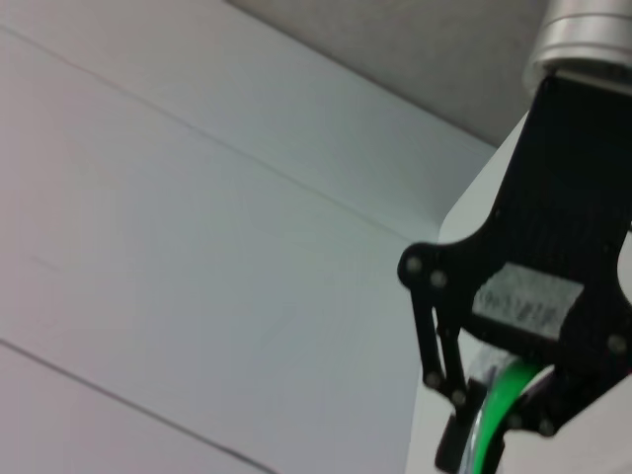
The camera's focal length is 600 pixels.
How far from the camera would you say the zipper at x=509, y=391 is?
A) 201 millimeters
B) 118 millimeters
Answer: A
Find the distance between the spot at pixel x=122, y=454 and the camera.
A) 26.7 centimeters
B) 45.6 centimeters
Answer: B
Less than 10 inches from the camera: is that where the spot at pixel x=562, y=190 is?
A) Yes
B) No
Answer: A
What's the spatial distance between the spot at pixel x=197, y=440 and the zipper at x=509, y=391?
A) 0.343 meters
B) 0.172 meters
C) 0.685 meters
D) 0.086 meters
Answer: A
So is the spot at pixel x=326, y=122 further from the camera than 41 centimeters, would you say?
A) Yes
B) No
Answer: A
